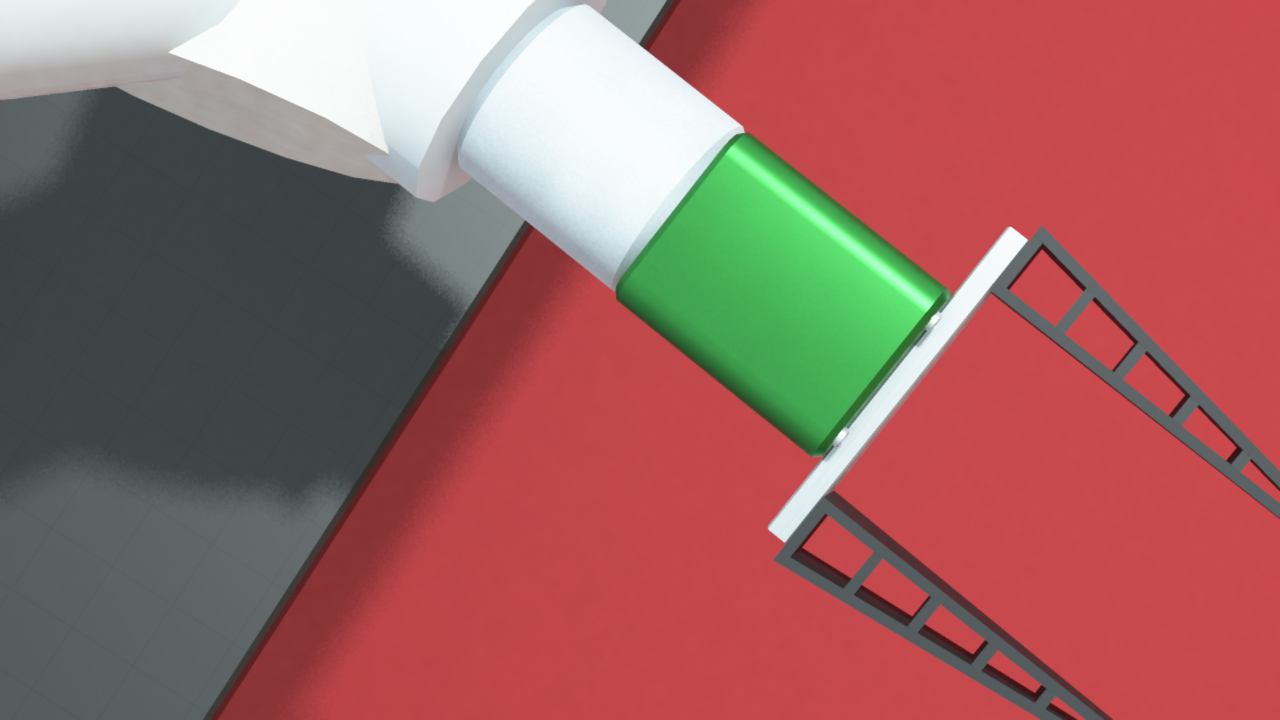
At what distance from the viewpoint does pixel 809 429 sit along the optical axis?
21.24 inches

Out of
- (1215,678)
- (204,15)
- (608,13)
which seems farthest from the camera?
(1215,678)

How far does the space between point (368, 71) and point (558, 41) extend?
45mm

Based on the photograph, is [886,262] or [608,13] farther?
[608,13]

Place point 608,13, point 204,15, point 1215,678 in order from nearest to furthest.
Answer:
point 204,15
point 608,13
point 1215,678

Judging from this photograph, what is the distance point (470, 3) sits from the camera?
0.542 meters

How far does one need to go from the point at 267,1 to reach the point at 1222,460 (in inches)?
9.50

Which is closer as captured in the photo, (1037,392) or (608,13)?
(608,13)

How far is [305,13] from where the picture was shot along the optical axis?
0.538 m

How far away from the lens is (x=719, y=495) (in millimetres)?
1411

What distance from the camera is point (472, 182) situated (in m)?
0.805

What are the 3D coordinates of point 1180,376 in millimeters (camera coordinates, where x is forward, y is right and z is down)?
(540, 124, 4)

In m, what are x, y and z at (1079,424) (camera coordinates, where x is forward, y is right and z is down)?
(1.426, 0.265, 0.039)

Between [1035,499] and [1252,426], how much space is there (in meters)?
0.141

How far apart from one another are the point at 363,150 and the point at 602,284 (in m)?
0.853

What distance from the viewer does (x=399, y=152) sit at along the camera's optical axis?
55.7cm

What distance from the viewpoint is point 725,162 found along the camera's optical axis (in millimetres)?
542

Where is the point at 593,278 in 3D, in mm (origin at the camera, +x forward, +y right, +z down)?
(1420, -28, -49)

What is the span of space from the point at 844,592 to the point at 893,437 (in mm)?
877

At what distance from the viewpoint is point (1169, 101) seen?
1.448 meters

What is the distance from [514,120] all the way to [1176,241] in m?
0.957

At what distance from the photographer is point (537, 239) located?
1421mm
